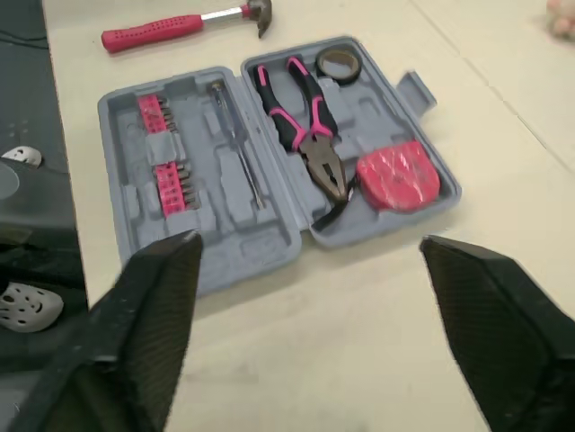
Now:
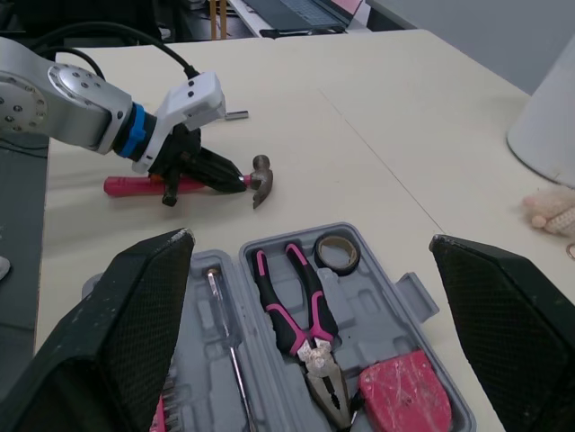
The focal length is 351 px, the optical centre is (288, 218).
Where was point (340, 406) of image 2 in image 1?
[338, 184]
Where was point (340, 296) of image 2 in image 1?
[340, 102]
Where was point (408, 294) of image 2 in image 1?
[408, 93]
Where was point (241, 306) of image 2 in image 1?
[244, 111]
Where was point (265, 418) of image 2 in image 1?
[270, 194]
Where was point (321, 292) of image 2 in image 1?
[321, 98]
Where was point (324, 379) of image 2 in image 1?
[324, 165]
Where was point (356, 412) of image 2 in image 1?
[352, 189]
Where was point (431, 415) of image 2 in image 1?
[421, 187]
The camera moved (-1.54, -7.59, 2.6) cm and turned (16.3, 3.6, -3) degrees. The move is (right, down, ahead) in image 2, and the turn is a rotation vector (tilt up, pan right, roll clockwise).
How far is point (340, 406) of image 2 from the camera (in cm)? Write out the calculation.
Match in image 1: (338, 184)
Lens distortion: small
Without the rotation = (338, 184) rotated by (-16.3, -3.6, 3) degrees = (315, 287)
Shift in y = 287 - 406 = -119 px
Pixels from centre = 287 - 218 = 69 px
Depth = (focal length * move down - pixels from centre * move ahead) / shift = (351 * (-7.59) - 69 * 2.6) / (-119) = (-2664.09 - 179.4) / (-119) = -2843.49 / (-119) = 23.9 cm
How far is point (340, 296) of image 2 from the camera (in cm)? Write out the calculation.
Match in image 1: (340, 102)
Lens distortion: small
Without the rotation = (340, 102) rotated by (-16.3, -3.6, 3) degrees = (319, 208)
Shift in y = 208 - 296 = -88 px
Pixels from centre = 208 - 218 = -10 px
Depth = (focal length * move down - pixels from centre * move ahead) / shift = (351 * (-7.59) - (-10) * 2.6) / (-88) = (-2664.09 - (-26)) / (-88) = -2638.09 / (-88) = 30.0 cm
